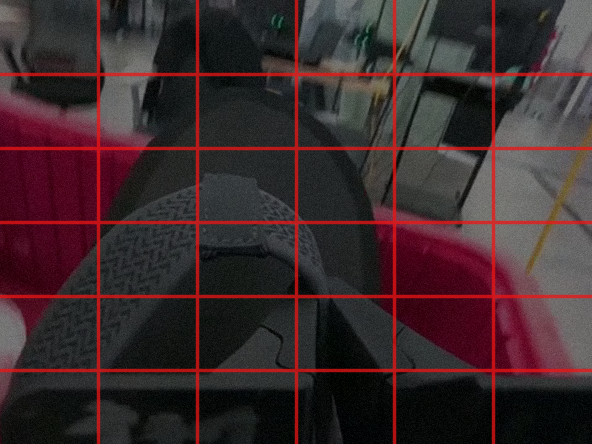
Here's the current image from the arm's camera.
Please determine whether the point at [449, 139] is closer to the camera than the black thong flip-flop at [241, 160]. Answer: no
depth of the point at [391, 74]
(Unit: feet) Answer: roughly 8.5 ft
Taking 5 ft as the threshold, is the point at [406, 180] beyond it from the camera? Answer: yes
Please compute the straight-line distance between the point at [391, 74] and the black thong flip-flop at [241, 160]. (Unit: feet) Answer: roughly 8.7 ft
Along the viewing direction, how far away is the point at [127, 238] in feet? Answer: roughly 0.3 ft
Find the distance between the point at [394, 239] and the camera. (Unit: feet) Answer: roughly 0.9 ft
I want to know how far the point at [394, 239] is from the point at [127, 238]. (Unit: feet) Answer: roughly 0.7 ft
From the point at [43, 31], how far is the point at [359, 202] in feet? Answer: roughly 9.8 ft
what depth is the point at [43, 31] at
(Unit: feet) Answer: roughly 7.9 ft
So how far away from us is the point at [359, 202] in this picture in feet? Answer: roughly 0.6 ft
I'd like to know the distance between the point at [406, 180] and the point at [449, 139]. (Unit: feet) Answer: roughly 1.4 ft
